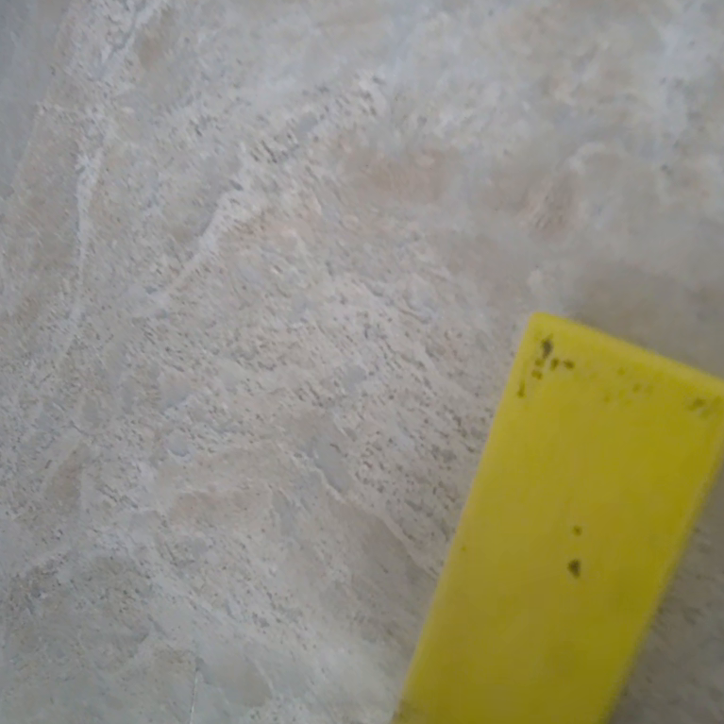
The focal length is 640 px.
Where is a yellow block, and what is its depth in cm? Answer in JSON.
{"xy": [610, 439], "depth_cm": 8.4}
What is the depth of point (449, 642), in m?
0.099
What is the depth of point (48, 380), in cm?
18.3
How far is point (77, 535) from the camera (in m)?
0.179
